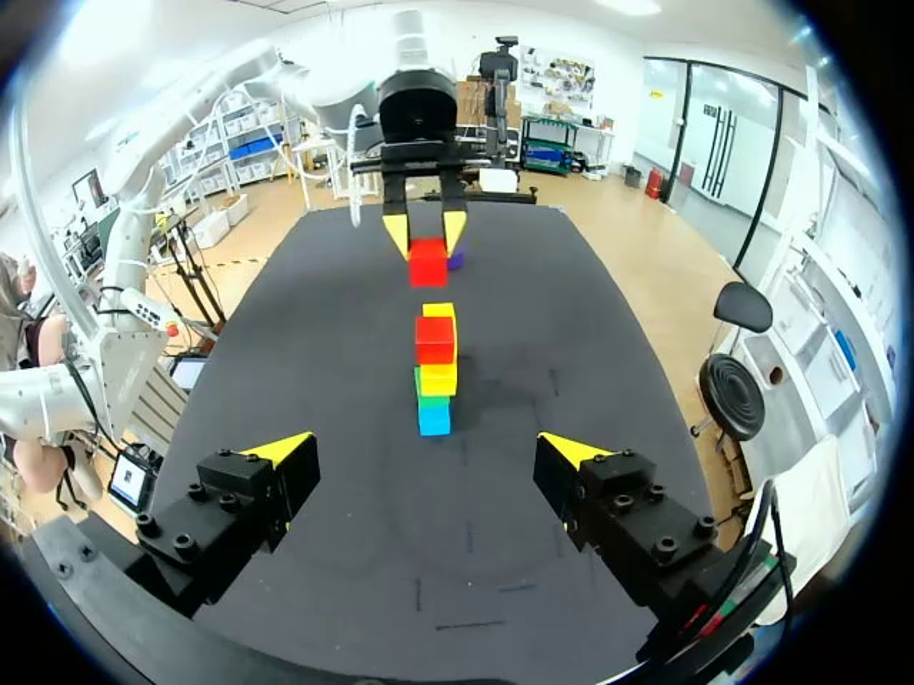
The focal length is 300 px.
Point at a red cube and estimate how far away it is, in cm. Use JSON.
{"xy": [426, 250], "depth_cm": 24.4}
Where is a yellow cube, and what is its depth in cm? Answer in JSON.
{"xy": [436, 377], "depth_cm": 25.4}
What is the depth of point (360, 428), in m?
0.304
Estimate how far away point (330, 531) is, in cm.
22.5
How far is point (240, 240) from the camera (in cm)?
227.3
